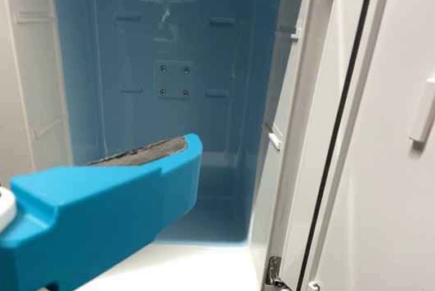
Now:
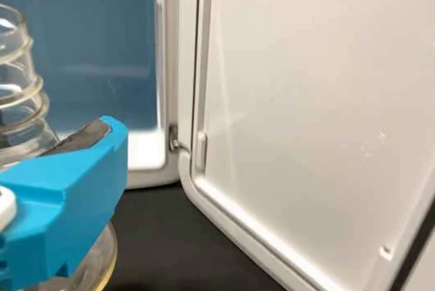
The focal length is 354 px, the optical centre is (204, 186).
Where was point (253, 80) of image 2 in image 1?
[395, 258]
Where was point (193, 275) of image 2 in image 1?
out of view
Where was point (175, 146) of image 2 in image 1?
[275, 280]
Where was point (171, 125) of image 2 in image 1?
[273, 257]
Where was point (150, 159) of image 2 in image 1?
[244, 286]
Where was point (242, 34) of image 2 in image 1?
[384, 206]
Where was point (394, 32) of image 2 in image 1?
out of view
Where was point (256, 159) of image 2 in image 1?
out of view
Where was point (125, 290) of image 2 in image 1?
out of view
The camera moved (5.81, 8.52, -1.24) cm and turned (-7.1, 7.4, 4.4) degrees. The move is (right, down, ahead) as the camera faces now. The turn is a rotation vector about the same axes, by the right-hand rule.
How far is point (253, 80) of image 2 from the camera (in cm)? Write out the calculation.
Same point in image 1: (395, 258)
Lens distortion: small
Without the rotation = (395, 258) rotated by (7.1, -7.4, -4.4) degrees = (340, 198)
Disparity in y = 198 - 80 = 118 px
Pixels from centre = 198 - 186 = 12 px
Depth = (focal length * move down - pixels from centre * move ahead) / disparity = (354 * 8.52 - 12 * (-1.24)) / 118 = (3016.08 - (-14.88)) / 118 = 3030.96 / 118 = 25.7 cm
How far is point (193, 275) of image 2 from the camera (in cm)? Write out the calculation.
Same point in image 1: out of view, so can't triangulate
Depth by eye ~ 29.5 cm
